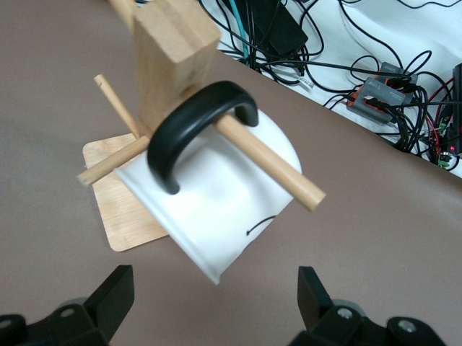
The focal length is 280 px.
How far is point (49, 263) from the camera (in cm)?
36.4
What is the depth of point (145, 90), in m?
0.15
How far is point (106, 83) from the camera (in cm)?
26.3
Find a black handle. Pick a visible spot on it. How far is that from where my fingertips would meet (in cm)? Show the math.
Where the fingertips would meet: at (215, 281), depth ≈ 16.4 cm
Black handle: at (207, 104), depth ≈ 12.0 cm
Ahead = object depth − fingertip depth = 12.0 − 16.4 = -4.4 cm
Right of the fingertips ≈ -0.1 cm
Down from the fingertips ≈ -9.3 cm
Total distance = √(ahead² + right² + down²) = √((-4.4)² + (-0.1)² + (-9.3)²) = 10.3 cm
